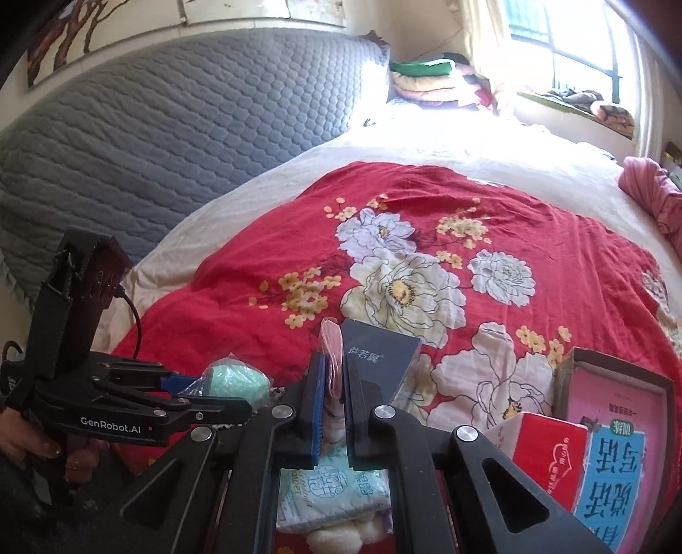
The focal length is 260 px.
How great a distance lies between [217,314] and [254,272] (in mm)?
87

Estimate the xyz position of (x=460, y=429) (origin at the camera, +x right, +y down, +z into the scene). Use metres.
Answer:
(0.039, 0.043, 0.067)

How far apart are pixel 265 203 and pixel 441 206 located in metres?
0.383

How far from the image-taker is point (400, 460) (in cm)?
5.7

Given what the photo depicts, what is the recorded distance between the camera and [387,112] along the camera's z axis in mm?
1138

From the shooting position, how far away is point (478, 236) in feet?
1.246

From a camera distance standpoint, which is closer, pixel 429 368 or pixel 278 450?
pixel 278 450

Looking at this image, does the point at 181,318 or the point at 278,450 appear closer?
the point at 278,450

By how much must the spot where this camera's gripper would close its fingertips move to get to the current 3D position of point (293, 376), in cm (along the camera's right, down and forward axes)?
(-4.6, 5.2, 13.8)

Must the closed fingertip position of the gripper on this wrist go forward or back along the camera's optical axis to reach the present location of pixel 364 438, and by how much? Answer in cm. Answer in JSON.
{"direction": "back", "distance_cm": 5.7}

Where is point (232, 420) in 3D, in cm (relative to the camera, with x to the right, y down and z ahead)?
(-6.6, 8.2, 14.5)

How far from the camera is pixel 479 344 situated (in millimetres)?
246

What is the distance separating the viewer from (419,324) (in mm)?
285

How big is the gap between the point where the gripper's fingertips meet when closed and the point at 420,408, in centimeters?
14.0

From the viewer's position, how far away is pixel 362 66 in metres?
1.037

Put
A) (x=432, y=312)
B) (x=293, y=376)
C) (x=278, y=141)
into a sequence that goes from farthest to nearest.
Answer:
1. (x=278, y=141)
2. (x=432, y=312)
3. (x=293, y=376)

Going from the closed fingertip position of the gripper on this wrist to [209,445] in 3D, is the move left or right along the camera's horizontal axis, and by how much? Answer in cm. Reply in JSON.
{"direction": "left", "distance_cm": 3.8}

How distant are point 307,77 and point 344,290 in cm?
97.4

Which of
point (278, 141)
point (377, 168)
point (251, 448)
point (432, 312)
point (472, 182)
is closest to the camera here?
point (251, 448)

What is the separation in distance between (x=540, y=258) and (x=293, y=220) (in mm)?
436

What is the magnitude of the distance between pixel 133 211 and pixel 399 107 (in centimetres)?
137.6

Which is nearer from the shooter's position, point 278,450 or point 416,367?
point 278,450

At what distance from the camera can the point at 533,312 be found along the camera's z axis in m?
0.262

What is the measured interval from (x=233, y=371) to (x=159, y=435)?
0.264 feet

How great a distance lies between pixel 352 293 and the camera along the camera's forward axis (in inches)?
12.99

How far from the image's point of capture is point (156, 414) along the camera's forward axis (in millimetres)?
97

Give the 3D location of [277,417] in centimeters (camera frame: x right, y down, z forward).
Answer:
(-1.9, 4.1, 7.7)
